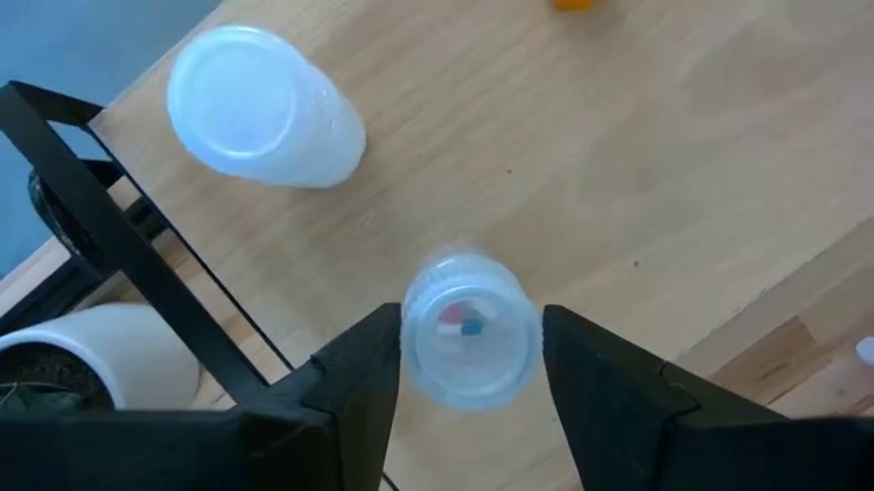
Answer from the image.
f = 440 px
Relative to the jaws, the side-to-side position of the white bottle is 4.8 cm to the left.
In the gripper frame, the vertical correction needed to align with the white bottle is 5.1 cm up.
